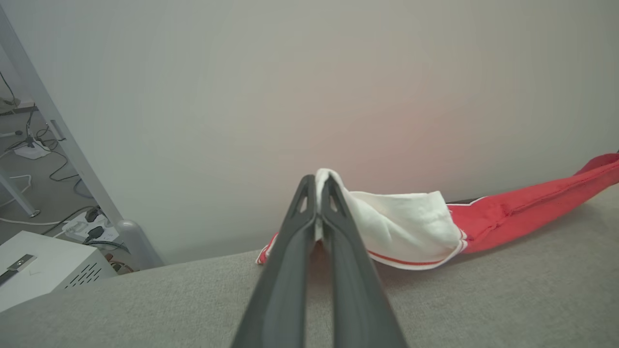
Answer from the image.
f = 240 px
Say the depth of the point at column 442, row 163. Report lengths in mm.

417

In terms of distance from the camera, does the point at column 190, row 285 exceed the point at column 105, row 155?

nope

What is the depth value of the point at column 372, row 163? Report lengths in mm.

401

